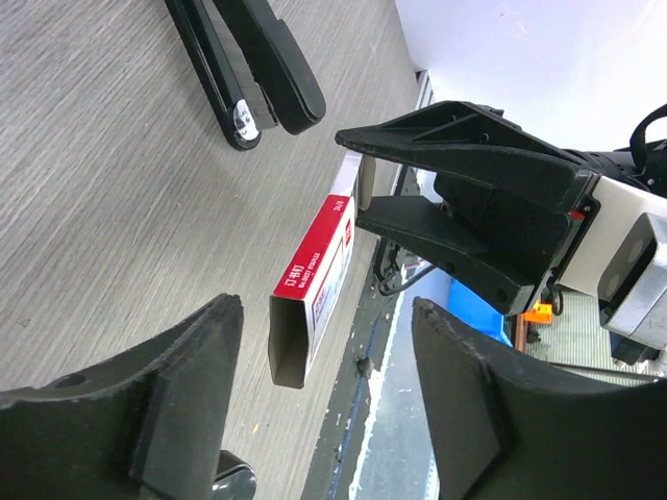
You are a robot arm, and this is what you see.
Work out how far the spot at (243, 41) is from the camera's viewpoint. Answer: That's 24.1 centimeters.
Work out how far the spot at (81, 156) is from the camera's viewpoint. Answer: That's 19.9 centimeters.
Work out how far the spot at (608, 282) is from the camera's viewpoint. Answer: That's 17.9 centimeters.
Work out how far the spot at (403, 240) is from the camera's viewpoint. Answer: That's 23.4 centimeters.
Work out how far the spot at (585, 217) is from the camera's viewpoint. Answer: That's 19.2 centimeters.
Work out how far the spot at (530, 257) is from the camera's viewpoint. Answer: That's 20.9 centimeters.
